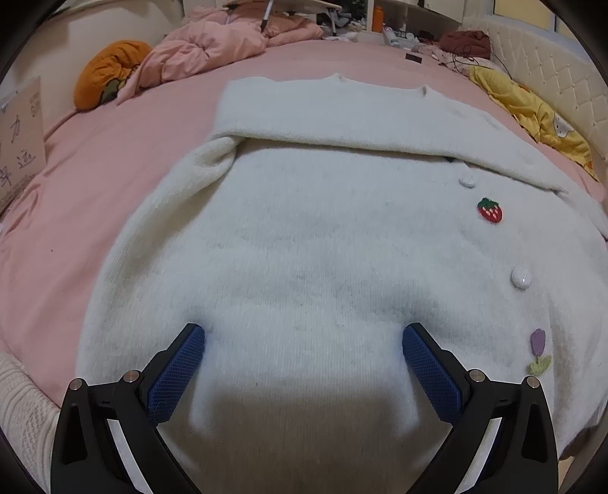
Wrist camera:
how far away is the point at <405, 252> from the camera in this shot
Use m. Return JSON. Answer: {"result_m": 0.113}
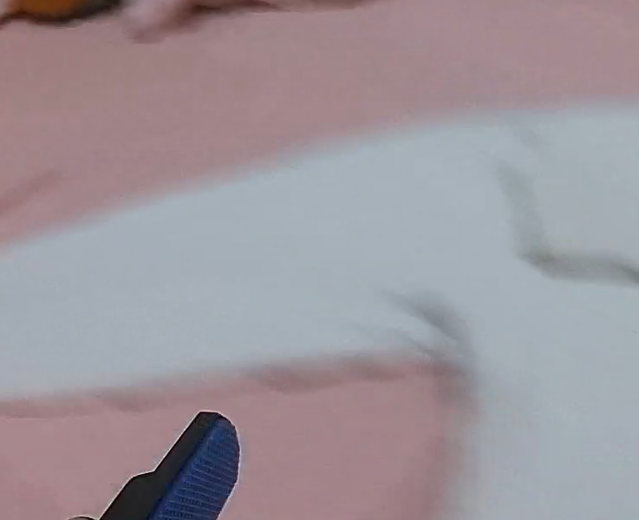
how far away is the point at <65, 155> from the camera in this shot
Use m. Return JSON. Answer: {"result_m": 0.415}
